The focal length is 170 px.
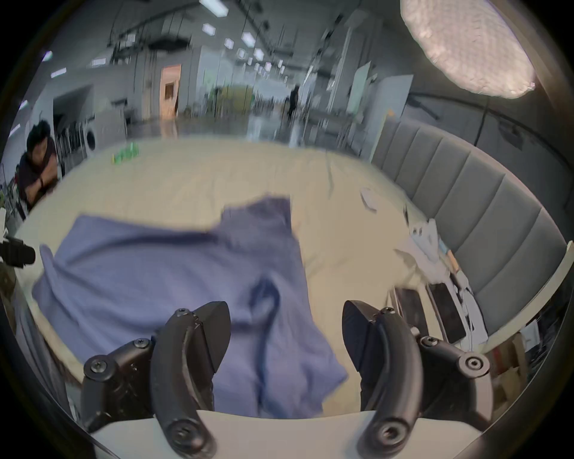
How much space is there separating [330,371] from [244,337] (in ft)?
0.404

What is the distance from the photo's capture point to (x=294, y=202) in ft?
1.496

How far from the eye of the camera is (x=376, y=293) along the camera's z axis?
0.280 meters

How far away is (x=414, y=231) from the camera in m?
0.433

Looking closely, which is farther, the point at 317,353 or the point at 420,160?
the point at 420,160

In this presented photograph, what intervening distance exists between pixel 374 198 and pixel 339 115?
115.26 inches

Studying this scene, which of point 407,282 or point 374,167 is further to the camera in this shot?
point 374,167

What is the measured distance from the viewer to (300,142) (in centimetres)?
304.4

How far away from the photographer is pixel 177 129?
3360 millimetres

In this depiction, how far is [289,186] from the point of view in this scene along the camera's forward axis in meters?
0.520

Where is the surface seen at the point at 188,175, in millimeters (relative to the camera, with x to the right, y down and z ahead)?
(-327, -180, 484)

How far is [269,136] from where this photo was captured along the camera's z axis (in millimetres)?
3284

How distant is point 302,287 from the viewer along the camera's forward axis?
257 millimetres

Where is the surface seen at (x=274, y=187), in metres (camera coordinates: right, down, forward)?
(-0.038, -0.129, 0.502)

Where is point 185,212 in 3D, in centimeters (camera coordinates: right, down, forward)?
(-23.9, -4.1, 35.4)

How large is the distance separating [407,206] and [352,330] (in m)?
0.694

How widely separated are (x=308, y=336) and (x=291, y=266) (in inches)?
4.65

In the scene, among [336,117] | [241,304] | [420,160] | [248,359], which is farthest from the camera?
[336,117]

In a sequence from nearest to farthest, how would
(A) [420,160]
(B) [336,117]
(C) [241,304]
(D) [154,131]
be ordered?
(C) [241,304] < (A) [420,160] < (B) [336,117] < (D) [154,131]

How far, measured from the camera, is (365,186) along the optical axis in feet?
2.094

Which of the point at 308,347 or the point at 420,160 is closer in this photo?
the point at 308,347

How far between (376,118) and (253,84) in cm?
487.3

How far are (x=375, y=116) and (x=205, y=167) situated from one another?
11.062 feet
